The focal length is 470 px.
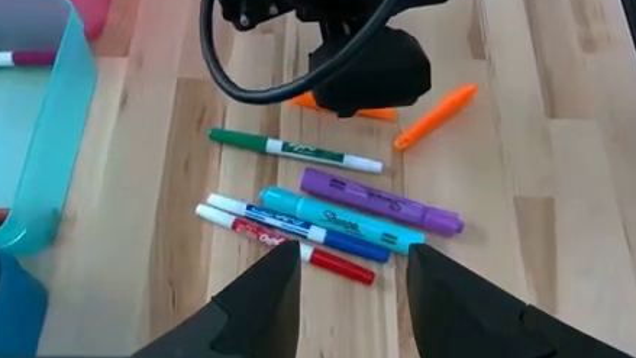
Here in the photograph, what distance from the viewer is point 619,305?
1.083 feet

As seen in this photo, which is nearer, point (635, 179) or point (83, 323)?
point (83, 323)

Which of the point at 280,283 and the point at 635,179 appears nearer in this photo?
the point at 280,283

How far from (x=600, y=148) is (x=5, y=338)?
0.439 meters

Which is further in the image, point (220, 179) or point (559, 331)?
point (220, 179)

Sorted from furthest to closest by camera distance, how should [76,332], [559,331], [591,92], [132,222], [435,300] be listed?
1. [591,92]
2. [132,222]
3. [76,332]
4. [435,300]
5. [559,331]

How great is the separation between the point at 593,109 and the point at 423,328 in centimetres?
37.8

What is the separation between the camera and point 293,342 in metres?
0.091

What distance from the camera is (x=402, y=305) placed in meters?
0.325

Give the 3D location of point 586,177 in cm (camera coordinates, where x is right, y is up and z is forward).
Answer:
(21.2, 0.1, 36.9)

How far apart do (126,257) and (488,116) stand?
0.302 m

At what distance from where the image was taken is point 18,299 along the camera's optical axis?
0.275m

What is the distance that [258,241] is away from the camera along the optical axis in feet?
1.115

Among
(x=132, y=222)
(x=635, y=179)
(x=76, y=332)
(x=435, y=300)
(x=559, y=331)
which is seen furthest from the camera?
(x=635, y=179)

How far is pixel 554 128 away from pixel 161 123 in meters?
0.320

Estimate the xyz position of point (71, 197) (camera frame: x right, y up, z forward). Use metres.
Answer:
(-0.183, -0.014, 0.348)

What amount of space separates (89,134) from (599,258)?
0.400m

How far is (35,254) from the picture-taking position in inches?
13.01

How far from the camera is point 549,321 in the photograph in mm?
70

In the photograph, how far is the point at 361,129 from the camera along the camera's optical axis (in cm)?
37.9

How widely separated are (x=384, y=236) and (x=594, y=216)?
0.168 meters

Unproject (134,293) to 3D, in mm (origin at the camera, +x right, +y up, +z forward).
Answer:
(-127, -79, 323)

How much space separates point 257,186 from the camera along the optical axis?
1.171 ft
